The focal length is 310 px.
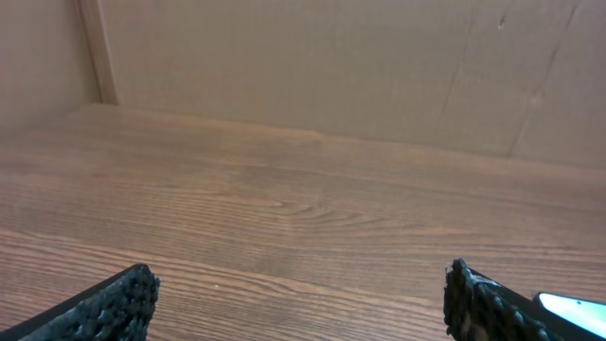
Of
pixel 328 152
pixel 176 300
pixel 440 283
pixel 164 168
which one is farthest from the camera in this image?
pixel 328 152

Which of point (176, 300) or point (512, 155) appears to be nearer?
point (176, 300)

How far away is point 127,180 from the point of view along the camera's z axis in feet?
1.402

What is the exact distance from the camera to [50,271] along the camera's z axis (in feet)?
0.946

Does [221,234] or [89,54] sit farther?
[89,54]

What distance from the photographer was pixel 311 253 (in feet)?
1.099

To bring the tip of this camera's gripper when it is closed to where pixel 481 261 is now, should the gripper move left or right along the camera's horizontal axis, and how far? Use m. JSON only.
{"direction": "right", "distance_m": 0.200}

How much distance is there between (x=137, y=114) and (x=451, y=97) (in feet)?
2.029

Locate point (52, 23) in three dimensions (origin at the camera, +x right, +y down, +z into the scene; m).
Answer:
(-0.472, -0.278, 0.572)

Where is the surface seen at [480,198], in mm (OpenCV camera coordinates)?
(262, 41, 454)

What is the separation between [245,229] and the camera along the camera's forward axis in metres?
0.359

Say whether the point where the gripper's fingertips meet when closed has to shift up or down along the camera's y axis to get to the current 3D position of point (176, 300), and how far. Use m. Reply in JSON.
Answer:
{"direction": "down", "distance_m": 0.082}

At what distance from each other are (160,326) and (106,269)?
0.300 ft

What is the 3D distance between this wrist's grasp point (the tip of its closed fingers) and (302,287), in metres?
0.214

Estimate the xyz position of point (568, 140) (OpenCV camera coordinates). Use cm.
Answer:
(48.8, -5.6, 56.1)

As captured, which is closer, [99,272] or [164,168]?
[99,272]

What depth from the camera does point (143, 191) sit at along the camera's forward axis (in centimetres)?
40.8

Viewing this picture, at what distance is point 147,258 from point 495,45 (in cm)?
59.8

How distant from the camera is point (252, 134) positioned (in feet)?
1.923

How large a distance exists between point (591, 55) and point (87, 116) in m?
0.908

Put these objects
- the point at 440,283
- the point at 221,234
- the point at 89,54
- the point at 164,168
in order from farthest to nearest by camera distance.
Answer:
the point at 89,54, the point at 164,168, the point at 221,234, the point at 440,283

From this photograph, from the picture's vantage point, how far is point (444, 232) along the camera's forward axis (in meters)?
0.381

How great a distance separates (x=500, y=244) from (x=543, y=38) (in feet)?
1.187

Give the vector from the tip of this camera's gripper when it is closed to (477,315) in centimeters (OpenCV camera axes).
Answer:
(4.6, 0.4, -1.6)

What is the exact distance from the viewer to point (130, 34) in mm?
593

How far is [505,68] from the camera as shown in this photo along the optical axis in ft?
1.714
